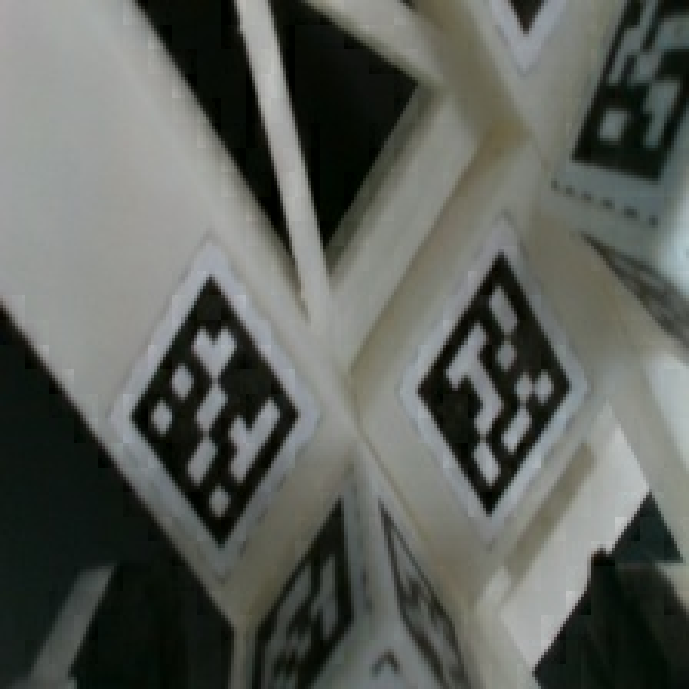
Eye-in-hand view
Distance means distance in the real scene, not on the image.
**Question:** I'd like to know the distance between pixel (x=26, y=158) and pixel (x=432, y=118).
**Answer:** Close to 2.5 inches.

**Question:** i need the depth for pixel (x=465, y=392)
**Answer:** Somewhere near 3.4 inches.

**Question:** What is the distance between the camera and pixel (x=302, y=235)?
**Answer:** Estimated at 3.4 inches.

